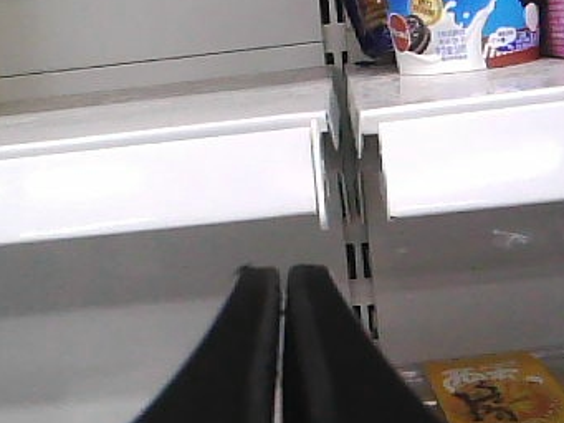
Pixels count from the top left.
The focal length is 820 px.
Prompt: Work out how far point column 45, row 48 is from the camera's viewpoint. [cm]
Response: Depth: 62 cm.

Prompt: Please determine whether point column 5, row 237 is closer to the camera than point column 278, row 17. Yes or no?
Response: yes

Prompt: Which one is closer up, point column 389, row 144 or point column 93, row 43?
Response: Point column 389, row 144 is in front.

